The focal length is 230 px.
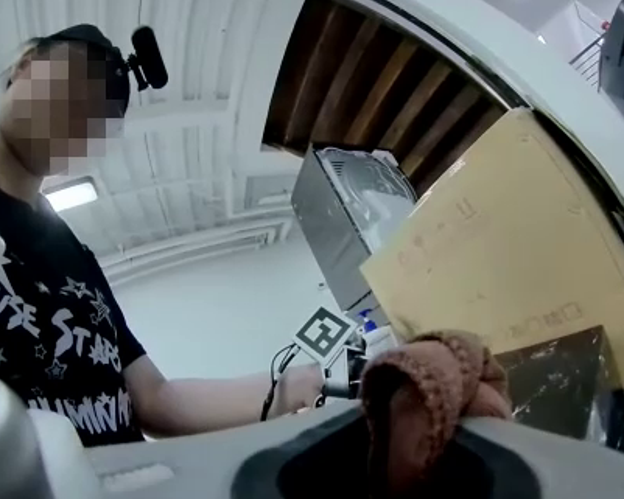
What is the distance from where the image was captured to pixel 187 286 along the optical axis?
264.4 centimetres

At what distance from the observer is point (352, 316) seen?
1231 millimetres

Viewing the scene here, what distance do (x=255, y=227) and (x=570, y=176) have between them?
2712mm

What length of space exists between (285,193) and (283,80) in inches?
44.23

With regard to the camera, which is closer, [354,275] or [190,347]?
[354,275]

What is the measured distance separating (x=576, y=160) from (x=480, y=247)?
0.664ft

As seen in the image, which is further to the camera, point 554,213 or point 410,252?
point 410,252

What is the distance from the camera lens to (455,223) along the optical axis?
14.13 inches

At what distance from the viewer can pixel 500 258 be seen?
0.298 m

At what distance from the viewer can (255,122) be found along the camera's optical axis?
5.788ft

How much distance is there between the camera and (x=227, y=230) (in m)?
2.603

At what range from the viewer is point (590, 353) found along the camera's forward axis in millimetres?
123

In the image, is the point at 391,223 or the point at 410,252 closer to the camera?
the point at 410,252

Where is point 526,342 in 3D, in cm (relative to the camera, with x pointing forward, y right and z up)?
(27.1, 36.0, -15.5)

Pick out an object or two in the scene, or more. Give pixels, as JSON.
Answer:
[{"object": "cloth", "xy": [424, 390]}]

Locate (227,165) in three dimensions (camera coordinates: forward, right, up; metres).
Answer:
(2.005, -0.709, 0.692)

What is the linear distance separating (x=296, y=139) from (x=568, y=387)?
7.484ft

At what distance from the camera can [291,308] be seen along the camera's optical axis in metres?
2.794
